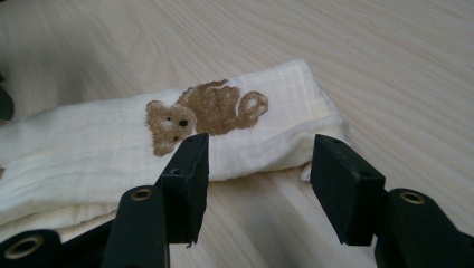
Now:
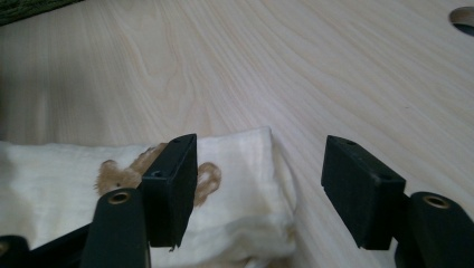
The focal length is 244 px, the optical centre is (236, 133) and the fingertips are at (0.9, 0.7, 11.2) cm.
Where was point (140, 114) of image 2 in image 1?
[108, 74]
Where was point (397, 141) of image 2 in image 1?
[343, 65]
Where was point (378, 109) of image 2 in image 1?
[324, 44]
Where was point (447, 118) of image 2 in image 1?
[381, 44]
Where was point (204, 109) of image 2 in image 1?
[169, 63]
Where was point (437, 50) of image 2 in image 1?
out of view
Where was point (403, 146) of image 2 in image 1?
[348, 68]
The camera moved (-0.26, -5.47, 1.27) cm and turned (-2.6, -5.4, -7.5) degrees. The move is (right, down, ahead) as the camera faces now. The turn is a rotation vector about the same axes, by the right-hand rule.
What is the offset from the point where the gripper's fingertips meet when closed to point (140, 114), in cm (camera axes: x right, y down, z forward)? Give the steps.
Same point in image 1: (108, 74)
Lens distortion: small
Without the rotation = (108, 74) rotated by (2.6, 5.4, 7.5) degrees = (144, 51)
Parallax in y = 51 - 114 = -63 px
Pixels from centre = 51 - 133 = -82 px
Depth = (focal length × move down - pixels from centre × move ahead) / parallax = (244 × (-5.47) - (-82) × 1.27) / (-63) = (-1334.68 - (-104.14)) / (-63) = -1230.54 / (-63) = 19.5 cm
Right of the camera = (x - centre x) × depth / focal length = (140 - 236) × 19.5 / 244 = -7.7 cm
Down from the camera = (y - centre y) × depth / focal length = (114 - 133) × 19.5 / 244 = -1.5 cm
From the fingertips = (right, down, depth) - fingertips = (-7.7, -1.5, 19.5) - (0.9, 0.7, 11.2) = (-8.6, -2.2, 8.3) cm
Between the fingers? no
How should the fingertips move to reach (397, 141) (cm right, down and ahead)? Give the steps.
Same point in image 1: (343, 65)
Lens distortion: small
Without the rotation = (343, 65) rotated by (2.6, 5.4, 7.5) degrees = (383, 66)
Parallax in y = 66 - 141 = -75 px
Pixels from centre = 66 - 133 = -67 px
Depth = (focal length × move down - pixels from centre × move ahead) / parallax = (244 × (-5.47) - (-67) × 1.27) / (-75) = (-1334.68 - (-85.09)) / (-75) = -1249.59 / (-75) = 16.7 cm
Right of the camera = (x - centre x) × depth / focal length = (397 - 236) × 16.7 / 244 = 11.0 cm
Down from the camera = (y - centre y) × depth / focal length = (141 - 133) × 16.7 / 244 = 0.5 cm
From the fingertips = (right, down, depth) - fingertips = (11.0, 0.5, 16.7) - (0.9, 0.7, 11.2) = (10.1, -0.2, 5.5) cm
Between the fingers? no
